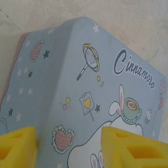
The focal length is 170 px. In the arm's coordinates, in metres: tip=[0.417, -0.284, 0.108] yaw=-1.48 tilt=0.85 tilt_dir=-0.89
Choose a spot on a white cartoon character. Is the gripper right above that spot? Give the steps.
White cartoon character: at (88, 155)
Going straight down, the gripper lands at: (54, 129)
Gap right in the image ≈ 0.033 m
Gap up in the image ≈ -0.028 m
Image right, in the arm's axes = (cos(yaw), sin(yaw)) = (cos(-1.48), sin(-1.48)) = (0.091, -0.996)
Image up, in the arm's axes = (-sin(yaw), cos(yaw)) = (0.996, 0.091)
Move = gap right * image right + gap up * image up = 0.033 * (0.091, -0.996) + (-0.028) * (0.996, 0.091) = (-0.025, -0.035) m
Target = tip + move = (0.417, -0.284) + (-0.025, -0.035) = (0.392, -0.319) m
Distance to move = sqrt((-0.025)^2 + (-0.035)^2) = 0.043 m
Lined up (within 0.02 m)? 0.043 >= 0.02, so no
